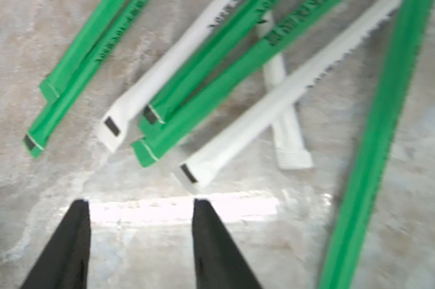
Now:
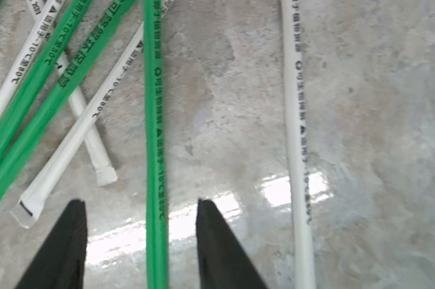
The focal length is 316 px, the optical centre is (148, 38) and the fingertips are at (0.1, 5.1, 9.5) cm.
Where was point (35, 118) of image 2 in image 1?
[224, 74]
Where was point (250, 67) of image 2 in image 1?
out of view
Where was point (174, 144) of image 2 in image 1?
[392, 142]
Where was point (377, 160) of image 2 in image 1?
out of view
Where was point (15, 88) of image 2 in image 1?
[208, 35]
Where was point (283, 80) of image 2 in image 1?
out of view
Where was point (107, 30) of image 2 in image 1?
out of view
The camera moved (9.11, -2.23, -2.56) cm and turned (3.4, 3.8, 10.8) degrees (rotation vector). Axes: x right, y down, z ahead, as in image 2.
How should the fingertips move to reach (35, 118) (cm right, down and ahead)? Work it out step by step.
Same point in image 1: (224, 74)
Lens distortion: small
Corrected for the turn = (224, 74) rotated by (-3.4, -3.8, -10.8) degrees = (210, 80)
Shift in x = 210 - 35 = 175 px
Pixels from centre = 210 - 148 = 62 px
Depth = (focal length * move right - pixels from centre * move ahead) / shift = (316 * 9.11 - 62 * (-2.56)) / 175 = (2878.76 - (-158.72)) / 175 = 3037.48 / 175 = 17.4 cm
Right of the camera ~ -6.2 cm
Down from the camera ~ 4.1 cm
Offset = (right, down, depth) - fingertips = (-6.2, 4.1, 17.4) - (0.1, 5.1, 9.5) = (-6.3, -1.0, 7.9) cm
Between the fingers? no
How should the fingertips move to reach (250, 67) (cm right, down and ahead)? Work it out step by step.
Same point in image 1: out of view, so can't triangulate
Depth ~ 16.0 cm
Right of the camera = (x - centre x) * depth / focal length = (250 - 148) * 16.0 / 316 = 5.2 cm
Down from the camera = (y - centre y) * depth / focal length = (67 - 38) * 16.0 / 316 = 1.5 cm
Offset = (right, down, depth) - fingertips = (5.2, 1.5, 16.0) - (0.1, 5.1, 9.5) = (5.1, -3.6, 6.5) cm
Between the fingers? no
